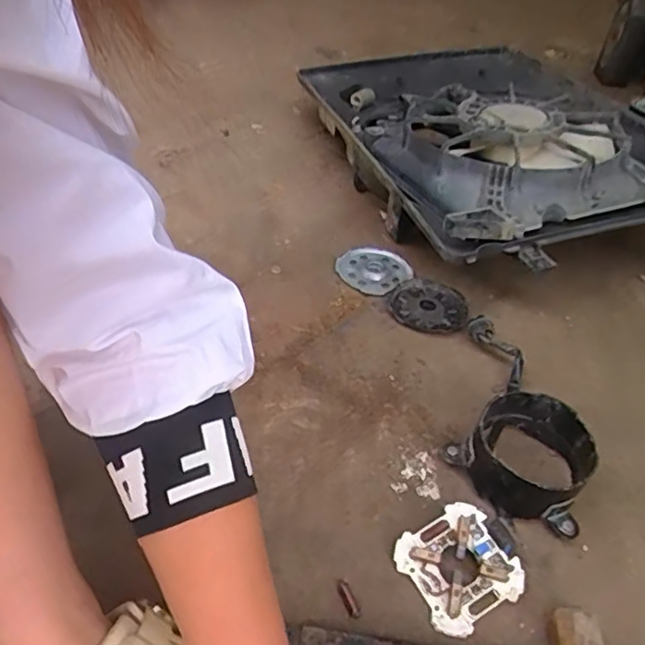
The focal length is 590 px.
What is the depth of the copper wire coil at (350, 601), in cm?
48.5
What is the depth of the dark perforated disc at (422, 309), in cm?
79.2
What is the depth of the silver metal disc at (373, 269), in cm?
85.5
